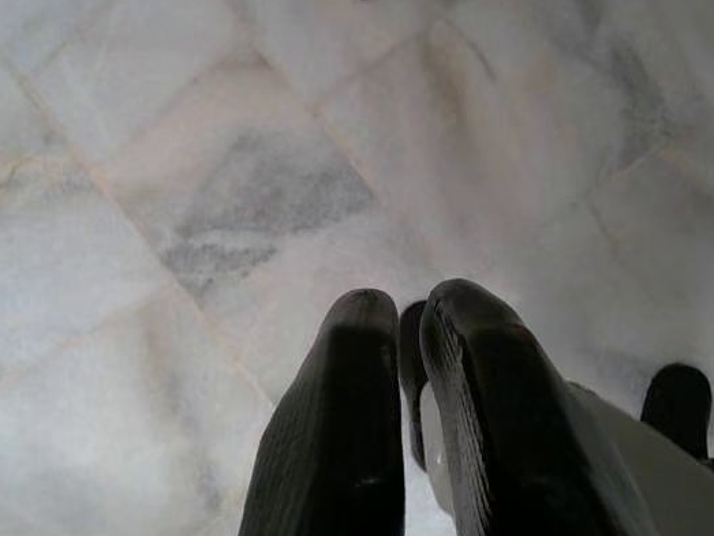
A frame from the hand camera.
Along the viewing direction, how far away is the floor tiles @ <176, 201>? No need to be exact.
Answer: 67 cm
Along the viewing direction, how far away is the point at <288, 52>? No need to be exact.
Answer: 67 cm
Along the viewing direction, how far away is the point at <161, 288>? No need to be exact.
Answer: 67 cm
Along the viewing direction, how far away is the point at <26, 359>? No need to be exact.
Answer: 67 cm
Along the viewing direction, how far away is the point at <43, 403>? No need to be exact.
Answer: 66 cm
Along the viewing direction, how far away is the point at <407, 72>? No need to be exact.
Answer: 67 cm
